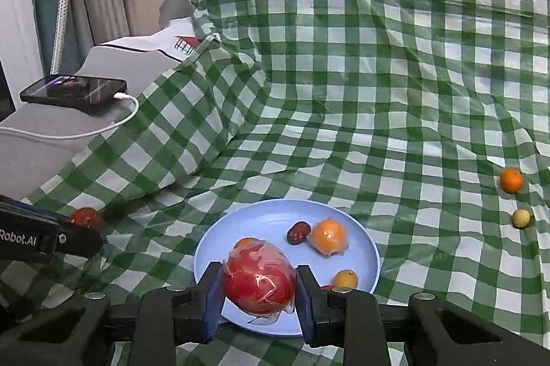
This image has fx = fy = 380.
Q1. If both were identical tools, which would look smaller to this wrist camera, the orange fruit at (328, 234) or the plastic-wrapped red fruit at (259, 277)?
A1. The orange fruit.

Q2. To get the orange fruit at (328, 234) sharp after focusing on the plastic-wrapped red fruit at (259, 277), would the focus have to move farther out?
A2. Yes.

